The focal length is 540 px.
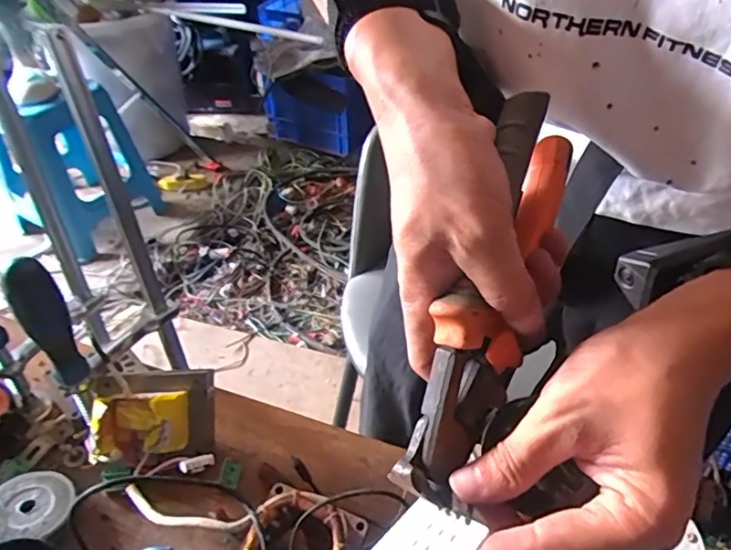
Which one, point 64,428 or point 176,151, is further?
point 176,151

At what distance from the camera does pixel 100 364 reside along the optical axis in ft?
1.505

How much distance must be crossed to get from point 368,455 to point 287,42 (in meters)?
2.082

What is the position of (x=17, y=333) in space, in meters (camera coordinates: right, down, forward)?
(-0.391, 0.064, 0.621)

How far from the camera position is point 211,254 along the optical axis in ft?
5.992

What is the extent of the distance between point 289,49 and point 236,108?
0.689 m

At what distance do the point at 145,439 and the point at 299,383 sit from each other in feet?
3.144

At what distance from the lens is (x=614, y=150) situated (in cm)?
30.4

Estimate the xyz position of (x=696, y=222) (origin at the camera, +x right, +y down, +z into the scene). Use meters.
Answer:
(0.246, -0.039, 0.392)

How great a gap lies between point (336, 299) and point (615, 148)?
1390mm

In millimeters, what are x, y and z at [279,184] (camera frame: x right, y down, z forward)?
(-349, -371, 2192)

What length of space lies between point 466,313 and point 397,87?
0.349ft

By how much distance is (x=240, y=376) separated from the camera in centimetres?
139.7

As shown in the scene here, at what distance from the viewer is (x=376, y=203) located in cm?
102.8

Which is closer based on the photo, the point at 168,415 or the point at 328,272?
the point at 168,415

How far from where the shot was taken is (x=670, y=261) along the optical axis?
0.902 ft

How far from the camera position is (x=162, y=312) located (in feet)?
1.655

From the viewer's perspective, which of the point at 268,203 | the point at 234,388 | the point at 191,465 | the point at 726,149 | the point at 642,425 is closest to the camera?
the point at 642,425

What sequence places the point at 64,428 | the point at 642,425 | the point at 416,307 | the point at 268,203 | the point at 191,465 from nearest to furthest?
the point at 642,425, the point at 416,307, the point at 191,465, the point at 64,428, the point at 268,203

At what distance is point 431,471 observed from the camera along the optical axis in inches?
9.18

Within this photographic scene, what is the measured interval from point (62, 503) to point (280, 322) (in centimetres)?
116.5

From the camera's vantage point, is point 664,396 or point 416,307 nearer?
point 664,396

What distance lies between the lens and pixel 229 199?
2103 mm
